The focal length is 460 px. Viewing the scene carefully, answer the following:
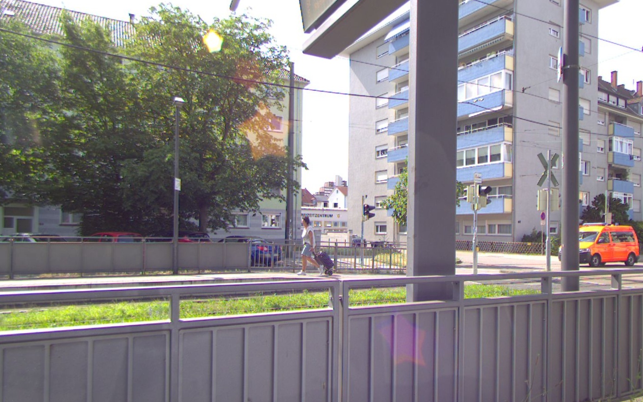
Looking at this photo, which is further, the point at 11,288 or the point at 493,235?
the point at 493,235

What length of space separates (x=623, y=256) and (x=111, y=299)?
25567mm

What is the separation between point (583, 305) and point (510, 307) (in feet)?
5.44

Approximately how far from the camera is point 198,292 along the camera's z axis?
34.9 feet

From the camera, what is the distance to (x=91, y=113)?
2360 cm

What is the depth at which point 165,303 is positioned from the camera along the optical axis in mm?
8913

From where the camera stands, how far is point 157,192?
21.3 m

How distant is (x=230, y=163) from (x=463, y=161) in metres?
24.7

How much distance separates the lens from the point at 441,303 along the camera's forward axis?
9.01m

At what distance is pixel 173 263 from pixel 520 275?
11.3 meters

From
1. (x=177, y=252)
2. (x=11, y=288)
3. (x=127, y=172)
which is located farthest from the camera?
(x=127, y=172)

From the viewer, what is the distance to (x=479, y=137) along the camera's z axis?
37.0m

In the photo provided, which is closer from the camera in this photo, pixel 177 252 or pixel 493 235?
pixel 177 252

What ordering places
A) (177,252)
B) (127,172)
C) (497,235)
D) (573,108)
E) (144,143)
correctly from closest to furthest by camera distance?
(573,108), (177,252), (127,172), (144,143), (497,235)

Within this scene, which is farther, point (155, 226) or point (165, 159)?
point (155, 226)

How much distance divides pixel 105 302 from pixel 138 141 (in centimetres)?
1464

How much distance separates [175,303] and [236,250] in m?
4.74

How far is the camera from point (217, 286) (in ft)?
35.4

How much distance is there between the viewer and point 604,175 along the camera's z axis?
4500 centimetres

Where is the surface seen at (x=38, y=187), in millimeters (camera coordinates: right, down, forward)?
(-11882, -520, 20227)

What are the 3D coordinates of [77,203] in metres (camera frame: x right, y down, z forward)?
(-11.51, 0.16, 22.56)

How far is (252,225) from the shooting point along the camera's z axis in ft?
131

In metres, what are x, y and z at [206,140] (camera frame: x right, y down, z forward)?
(-5.54, -2.81, 22.94)
